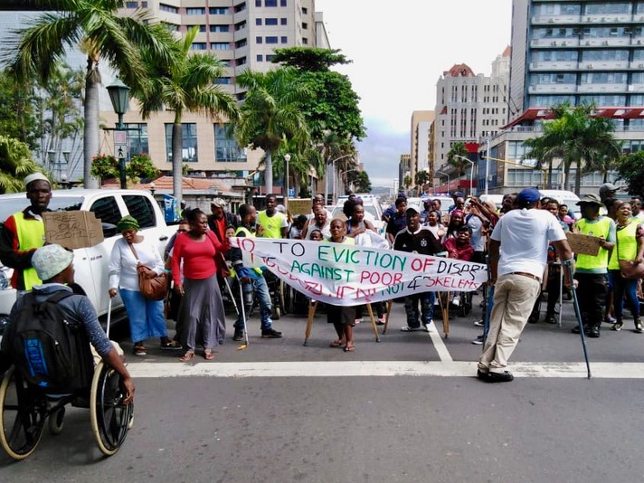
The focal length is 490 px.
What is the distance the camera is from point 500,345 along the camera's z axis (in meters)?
4.92

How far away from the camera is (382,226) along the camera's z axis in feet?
43.1

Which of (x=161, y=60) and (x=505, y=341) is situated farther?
(x=161, y=60)

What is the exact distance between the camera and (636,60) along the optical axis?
74392 millimetres

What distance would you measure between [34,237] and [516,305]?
469cm

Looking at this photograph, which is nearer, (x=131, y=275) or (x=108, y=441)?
(x=108, y=441)

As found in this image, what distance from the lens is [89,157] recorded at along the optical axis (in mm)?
13098

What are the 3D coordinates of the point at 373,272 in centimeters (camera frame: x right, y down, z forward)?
(65, 40, 628)

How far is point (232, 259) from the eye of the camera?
670cm

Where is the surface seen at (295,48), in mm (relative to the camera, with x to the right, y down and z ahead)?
(-2304, -16656, 42301)

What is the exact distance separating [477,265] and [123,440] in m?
4.51

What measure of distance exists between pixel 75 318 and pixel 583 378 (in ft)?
15.6

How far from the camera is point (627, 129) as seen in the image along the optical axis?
223ft

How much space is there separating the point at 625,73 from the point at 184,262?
88011 millimetres

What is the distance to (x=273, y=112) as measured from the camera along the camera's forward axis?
78.1 feet

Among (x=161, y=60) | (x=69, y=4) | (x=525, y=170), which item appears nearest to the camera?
(x=69, y=4)

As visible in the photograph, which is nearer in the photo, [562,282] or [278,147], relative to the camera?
[562,282]

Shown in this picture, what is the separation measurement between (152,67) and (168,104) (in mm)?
1532

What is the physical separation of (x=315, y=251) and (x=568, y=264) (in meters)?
2.92

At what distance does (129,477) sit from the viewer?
3.24 metres

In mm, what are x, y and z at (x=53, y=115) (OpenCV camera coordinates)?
(-19614, -9227, 35766)

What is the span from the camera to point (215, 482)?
10.4 feet

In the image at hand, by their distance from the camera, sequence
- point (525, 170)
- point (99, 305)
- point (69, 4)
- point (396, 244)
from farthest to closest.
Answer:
point (525, 170) → point (69, 4) → point (396, 244) → point (99, 305)
